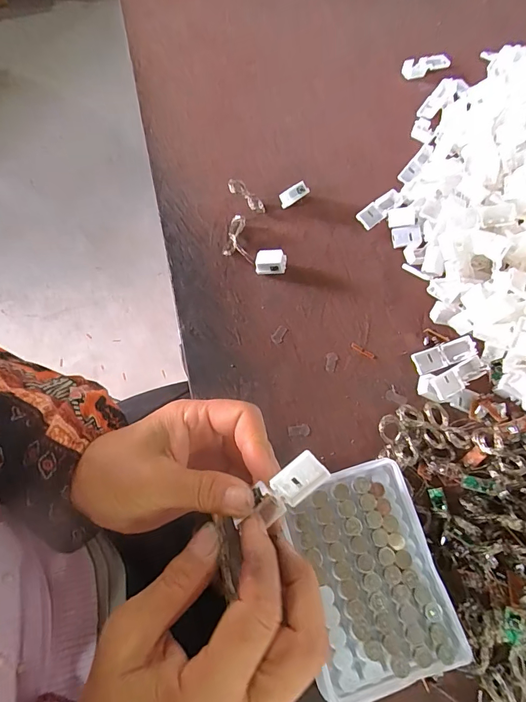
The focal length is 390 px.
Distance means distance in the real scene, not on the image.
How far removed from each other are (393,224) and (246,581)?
347mm

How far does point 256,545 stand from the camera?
18.6cm

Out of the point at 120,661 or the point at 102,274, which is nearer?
the point at 120,661

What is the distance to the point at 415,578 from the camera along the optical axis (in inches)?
10.18

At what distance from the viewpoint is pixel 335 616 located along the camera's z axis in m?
0.254

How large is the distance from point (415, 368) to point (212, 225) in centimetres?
24.1

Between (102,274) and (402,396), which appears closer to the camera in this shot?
(402,396)

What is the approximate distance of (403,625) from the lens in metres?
0.253

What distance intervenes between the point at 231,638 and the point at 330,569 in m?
0.122

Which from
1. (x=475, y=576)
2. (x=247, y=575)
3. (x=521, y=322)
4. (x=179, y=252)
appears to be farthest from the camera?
(x=179, y=252)

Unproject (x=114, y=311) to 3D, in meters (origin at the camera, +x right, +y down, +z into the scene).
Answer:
(-0.443, -0.118, 1.164)

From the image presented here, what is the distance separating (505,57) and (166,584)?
0.637 metres

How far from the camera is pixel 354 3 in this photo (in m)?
0.498

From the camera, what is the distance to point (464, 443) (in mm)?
317

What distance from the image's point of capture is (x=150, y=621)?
17.7 cm

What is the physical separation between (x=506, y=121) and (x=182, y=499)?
1.522ft

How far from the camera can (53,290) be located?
118.7 centimetres

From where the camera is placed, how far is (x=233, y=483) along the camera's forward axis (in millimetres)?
206

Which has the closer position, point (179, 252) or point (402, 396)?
point (402, 396)

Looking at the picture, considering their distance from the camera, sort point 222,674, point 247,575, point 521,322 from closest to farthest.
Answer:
1. point 222,674
2. point 247,575
3. point 521,322

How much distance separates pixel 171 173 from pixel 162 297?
2.533ft

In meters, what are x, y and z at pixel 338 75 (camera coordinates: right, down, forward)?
(0.095, -0.347, 0.493)

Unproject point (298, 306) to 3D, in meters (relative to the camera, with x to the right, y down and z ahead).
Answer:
(0.034, -0.042, 0.368)
